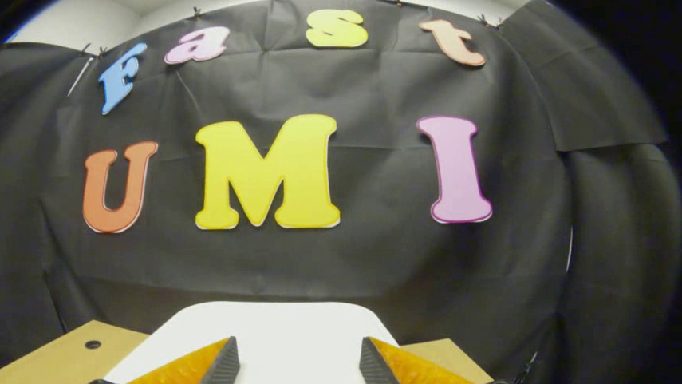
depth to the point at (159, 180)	54.3 cm.
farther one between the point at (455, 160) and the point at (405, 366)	The point at (455, 160).
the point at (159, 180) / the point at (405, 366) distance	69.0 cm.
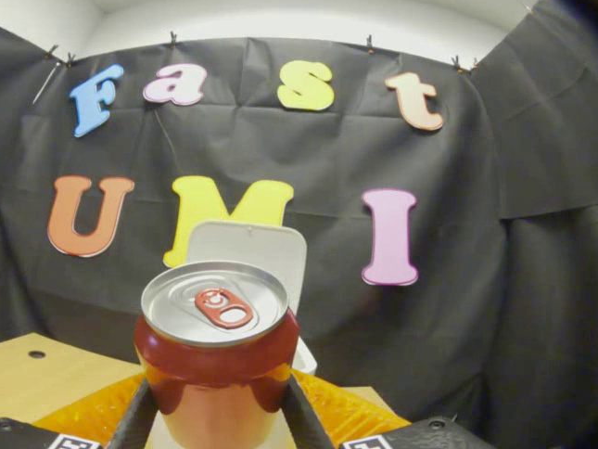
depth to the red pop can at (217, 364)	8.0 cm.
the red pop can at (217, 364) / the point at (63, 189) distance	100.9 cm.
